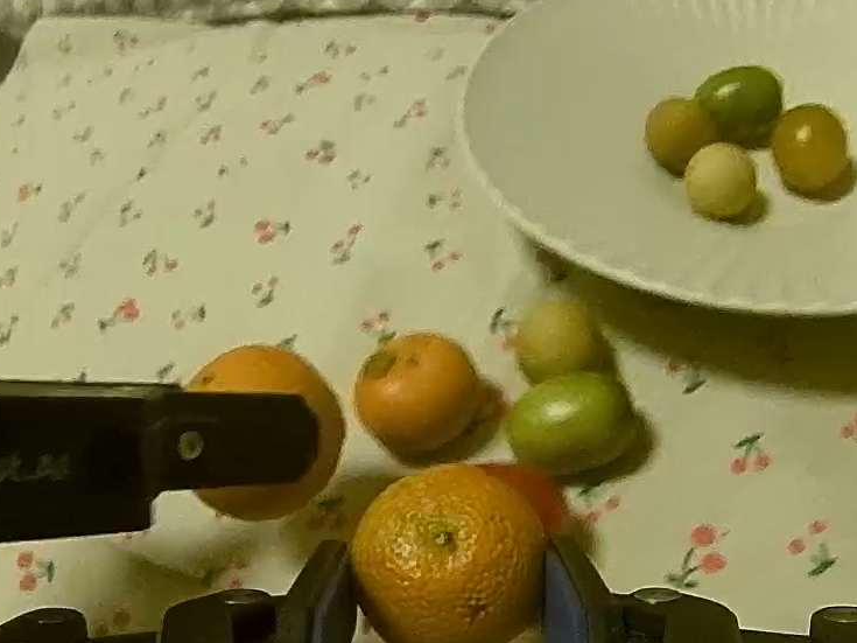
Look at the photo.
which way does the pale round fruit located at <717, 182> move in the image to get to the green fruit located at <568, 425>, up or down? down
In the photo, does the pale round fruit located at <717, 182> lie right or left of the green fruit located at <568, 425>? right
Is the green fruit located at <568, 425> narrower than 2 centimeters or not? nope
